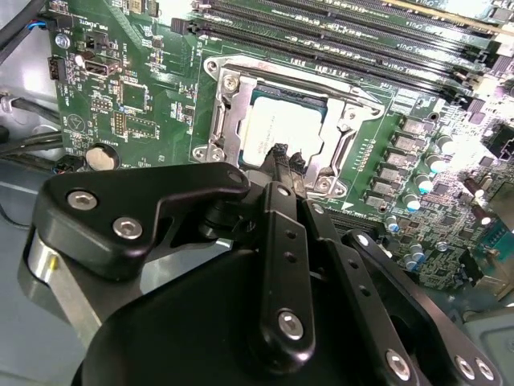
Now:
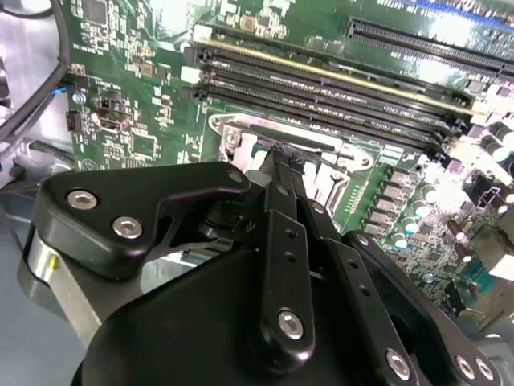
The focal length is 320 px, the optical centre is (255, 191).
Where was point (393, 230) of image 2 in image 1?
[404, 191]
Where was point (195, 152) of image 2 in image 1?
[190, 103]
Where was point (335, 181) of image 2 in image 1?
[342, 132]
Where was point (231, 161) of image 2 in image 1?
[229, 111]
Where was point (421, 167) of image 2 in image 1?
[437, 116]
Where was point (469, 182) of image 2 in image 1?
[489, 134]
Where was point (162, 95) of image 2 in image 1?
[153, 35]
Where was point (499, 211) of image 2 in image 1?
out of view
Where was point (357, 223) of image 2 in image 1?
[366, 183]
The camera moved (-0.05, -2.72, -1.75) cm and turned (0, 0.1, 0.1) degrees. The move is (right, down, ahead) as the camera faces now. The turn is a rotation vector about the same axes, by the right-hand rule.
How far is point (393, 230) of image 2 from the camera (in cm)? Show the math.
In image 1: (404, 191)
Lens distortion: small
Corrected for the turn = (404, 191) rotated by (0, -0.1, -0.1) degrees = (403, 191)
Shift in y = 191 - 230 = -39 px
Pixels from centre = 191 - 191 = 0 px
Depth = (focal length * move down - pixels from centre * move ahead) / shift = (320 * (-2.72) - 0 * (-1.75)) / (-39) = (-870.4 - 0) / (-39) = -870.4 / (-39) = 22.3 cm
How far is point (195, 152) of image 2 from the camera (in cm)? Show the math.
In image 1: (190, 103)
Lens distortion: small
Corrected for the turn = (190, 103) rotated by (0, -0.1, -0.1) degrees = (189, 103)
Shift in y = 103 - 152 = -49 px
Pixels from centre = 103 - 191 = -88 px
Depth = (focal length * move down - pixels from centre * move ahead) / shift = (320 * (-2.72) - (-88) * (-1.75)) / (-49) = (-870.4 - 154) / (-49) = -1024.4 / (-49) = 20.9 cm
